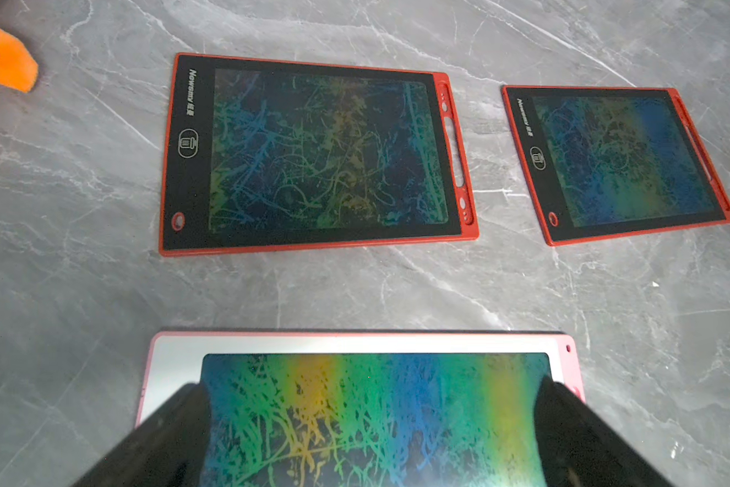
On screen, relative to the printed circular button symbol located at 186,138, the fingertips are lower.
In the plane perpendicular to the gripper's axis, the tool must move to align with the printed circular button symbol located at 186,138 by 139 millimeters to the left and 2 millimeters up.
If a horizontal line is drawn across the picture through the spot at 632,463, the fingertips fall above it.
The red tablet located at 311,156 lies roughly 202 millimeters from the fingertips.
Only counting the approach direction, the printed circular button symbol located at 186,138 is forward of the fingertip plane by 182 millimeters.
